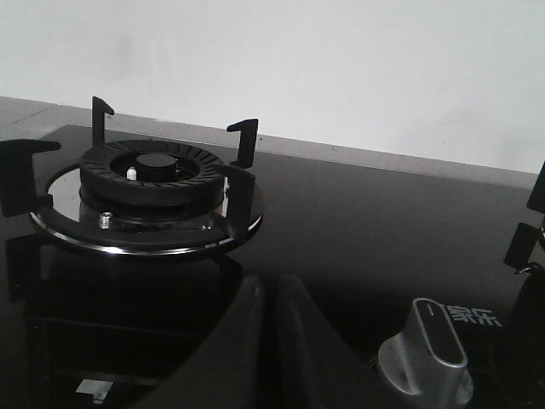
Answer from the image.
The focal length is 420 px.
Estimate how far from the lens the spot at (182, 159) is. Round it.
That's 37cm.
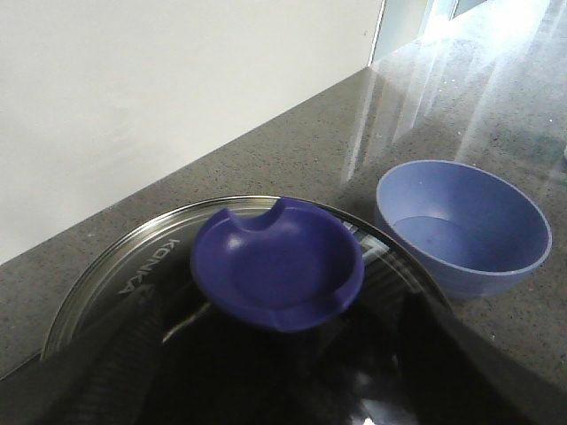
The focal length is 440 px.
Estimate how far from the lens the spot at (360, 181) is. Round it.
That's 51cm.
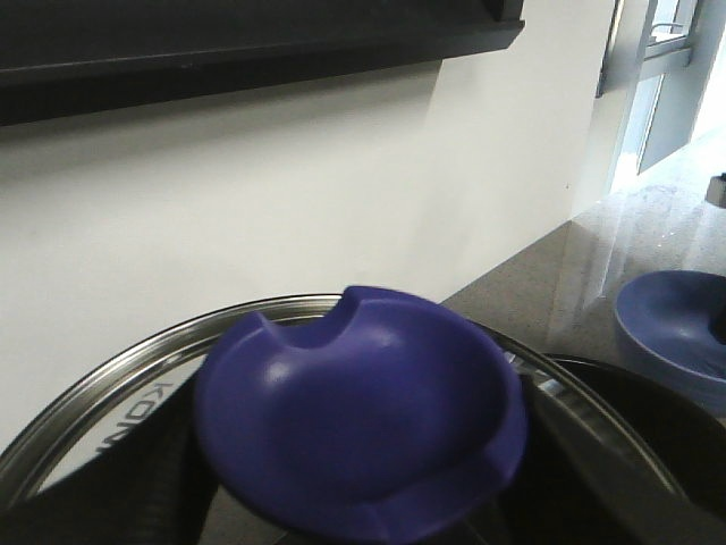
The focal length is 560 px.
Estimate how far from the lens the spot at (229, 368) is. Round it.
That's 10cm.
